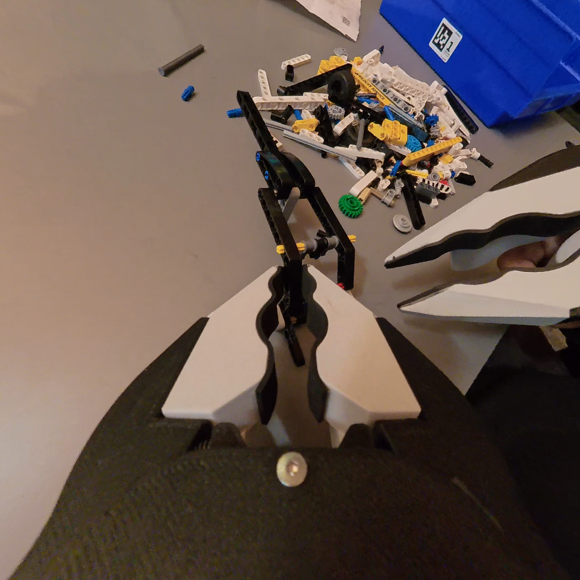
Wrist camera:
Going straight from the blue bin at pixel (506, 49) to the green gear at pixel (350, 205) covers 31.3cm.
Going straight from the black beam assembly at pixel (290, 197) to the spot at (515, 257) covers 15.3cm.
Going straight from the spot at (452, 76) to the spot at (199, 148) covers 39.0cm.
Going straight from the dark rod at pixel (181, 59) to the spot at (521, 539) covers 34.7cm.
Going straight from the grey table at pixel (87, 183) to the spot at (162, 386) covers 17.1cm.
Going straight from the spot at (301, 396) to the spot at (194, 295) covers 8.9cm.
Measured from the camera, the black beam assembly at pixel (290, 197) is 16.5cm away.
